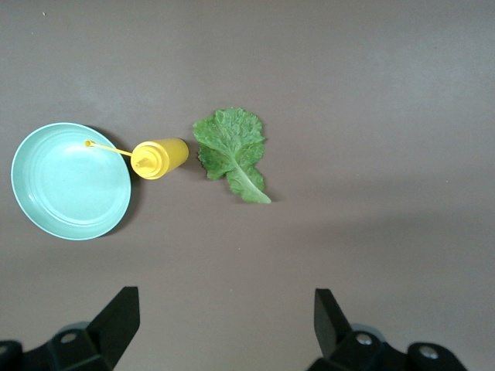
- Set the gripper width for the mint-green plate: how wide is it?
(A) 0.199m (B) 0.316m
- (A) 0.199m
